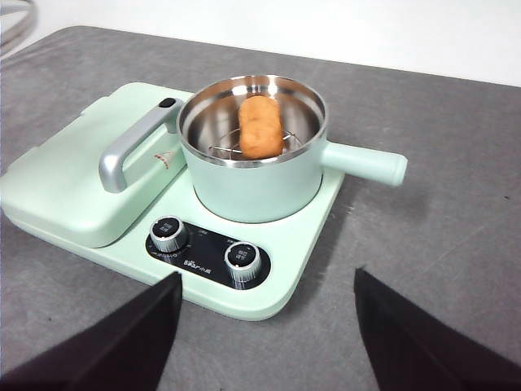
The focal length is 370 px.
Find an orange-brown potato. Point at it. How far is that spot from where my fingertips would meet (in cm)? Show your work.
Where the fingertips would meet: at (270, 282), depth ≈ 12.3 cm
Orange-brown potato: at (261, 142), depth ≈ 37.0 cm
Ahead = object depth − fingertip depth = 37.0 − 12.3 = 24.7 cm
Right of the fingertips ≈ -0.6 cm
Down from the fingertips ≈ -8.2 cm
Straight-line distance = √(ahead² + right² + down²) = √(24.7² + (-0.6)² + (-8.2)²) = 26.0 cm
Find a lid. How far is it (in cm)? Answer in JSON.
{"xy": [53, 191], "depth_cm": 39.2}
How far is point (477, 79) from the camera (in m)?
0.664
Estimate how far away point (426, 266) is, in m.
0.404
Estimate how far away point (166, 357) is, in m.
0.109
